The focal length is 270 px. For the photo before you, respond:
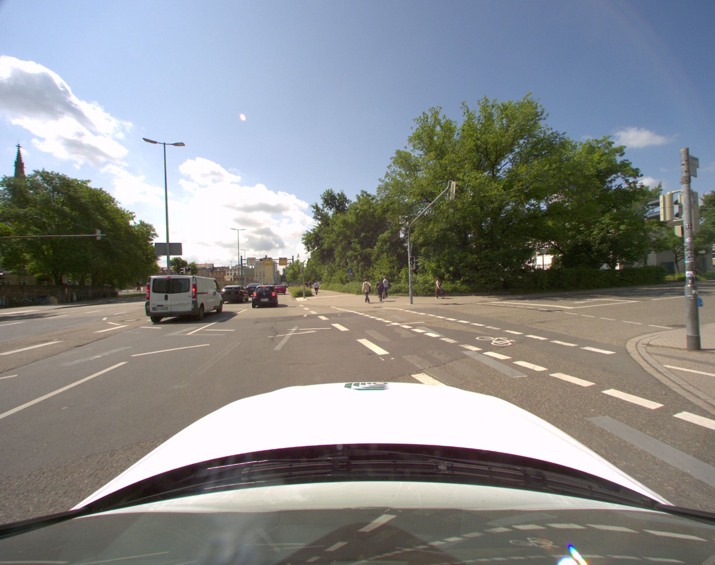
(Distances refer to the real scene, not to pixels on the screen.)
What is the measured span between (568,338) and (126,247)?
184ft

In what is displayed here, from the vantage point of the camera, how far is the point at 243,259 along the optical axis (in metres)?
56.6

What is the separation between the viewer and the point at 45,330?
10090 millimetres

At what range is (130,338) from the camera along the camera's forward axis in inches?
306

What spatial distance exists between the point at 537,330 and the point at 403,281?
670 inches

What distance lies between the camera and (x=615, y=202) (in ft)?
90.7

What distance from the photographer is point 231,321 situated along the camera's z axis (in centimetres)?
1121

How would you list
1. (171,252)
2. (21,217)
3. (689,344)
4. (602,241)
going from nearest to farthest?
(689,344), (171,252), (602,241), (21,217)

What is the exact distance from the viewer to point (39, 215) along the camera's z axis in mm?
31822

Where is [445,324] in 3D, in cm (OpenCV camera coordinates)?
(275, 142, 891)

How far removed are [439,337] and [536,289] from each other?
2091 cm

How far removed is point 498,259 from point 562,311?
11313 mm

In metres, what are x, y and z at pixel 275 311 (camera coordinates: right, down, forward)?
(-4.90, 1.72, 15.05)

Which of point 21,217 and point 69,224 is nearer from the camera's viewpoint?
point 21,217

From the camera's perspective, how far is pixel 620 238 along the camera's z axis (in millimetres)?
26022

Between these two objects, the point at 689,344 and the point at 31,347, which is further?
the point at 31,347

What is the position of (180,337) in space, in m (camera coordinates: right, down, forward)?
(-5.37, 1.65, 7.90)

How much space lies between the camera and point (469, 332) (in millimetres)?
7524

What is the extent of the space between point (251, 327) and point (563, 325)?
1035 cm

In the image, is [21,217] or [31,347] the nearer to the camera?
[31,347]

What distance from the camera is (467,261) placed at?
2252 cm

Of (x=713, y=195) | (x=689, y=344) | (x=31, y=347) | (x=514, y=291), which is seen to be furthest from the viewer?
(x=713, y=195)

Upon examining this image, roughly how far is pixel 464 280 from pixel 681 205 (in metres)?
18.3
